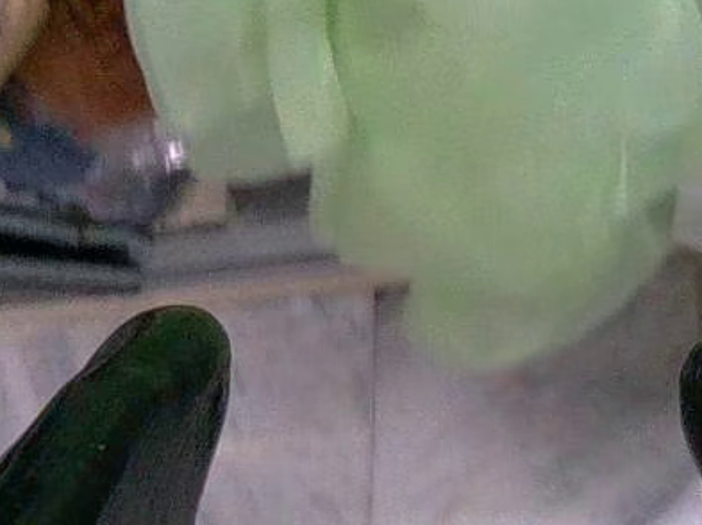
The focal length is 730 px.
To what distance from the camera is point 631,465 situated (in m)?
0.595

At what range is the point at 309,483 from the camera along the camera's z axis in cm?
69.4

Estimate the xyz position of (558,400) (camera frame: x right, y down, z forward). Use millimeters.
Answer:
(182, 122, 623)

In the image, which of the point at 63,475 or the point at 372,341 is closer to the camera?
the point at 63,475

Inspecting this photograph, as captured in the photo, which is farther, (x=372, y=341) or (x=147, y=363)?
(x=372, y=341)

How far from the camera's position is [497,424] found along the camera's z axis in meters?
0.641

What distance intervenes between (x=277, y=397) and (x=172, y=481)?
2.115 feet

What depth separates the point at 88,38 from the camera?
302 mm

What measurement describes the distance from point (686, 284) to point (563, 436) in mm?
167

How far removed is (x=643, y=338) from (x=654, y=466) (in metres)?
0.110

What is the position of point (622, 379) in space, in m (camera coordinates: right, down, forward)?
(0.232, 0.100, 0.602)

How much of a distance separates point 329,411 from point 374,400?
0.150 ft

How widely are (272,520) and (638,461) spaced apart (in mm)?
351

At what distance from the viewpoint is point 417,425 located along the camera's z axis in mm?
666

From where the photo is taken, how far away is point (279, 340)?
2.374 feet

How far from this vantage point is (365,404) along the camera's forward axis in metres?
0.684

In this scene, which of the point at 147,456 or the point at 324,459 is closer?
the point at 147,456

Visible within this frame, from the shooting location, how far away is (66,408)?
0.072 meters

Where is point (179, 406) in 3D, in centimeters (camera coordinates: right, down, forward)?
(-1.9, 1.6, 8.1)

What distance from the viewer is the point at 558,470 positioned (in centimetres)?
61.7

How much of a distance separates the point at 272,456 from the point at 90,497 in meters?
0.673
